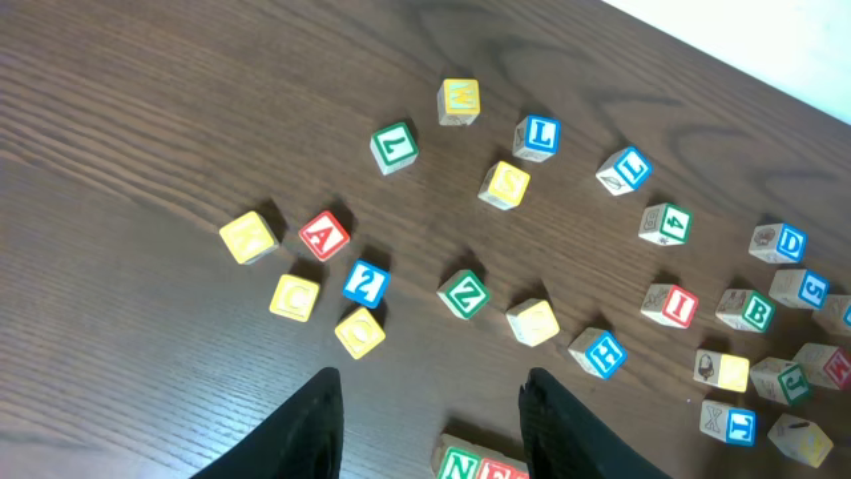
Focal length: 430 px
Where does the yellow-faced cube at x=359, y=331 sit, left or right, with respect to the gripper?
Left
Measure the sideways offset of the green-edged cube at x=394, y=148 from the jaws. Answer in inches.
Left by 1.1 in
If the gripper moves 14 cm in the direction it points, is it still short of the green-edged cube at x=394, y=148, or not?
Yes
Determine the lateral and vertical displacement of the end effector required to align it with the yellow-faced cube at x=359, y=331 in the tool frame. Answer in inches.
Left by 2.1 in and down by 5.5 in
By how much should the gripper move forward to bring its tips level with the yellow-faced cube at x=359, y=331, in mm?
199 mm
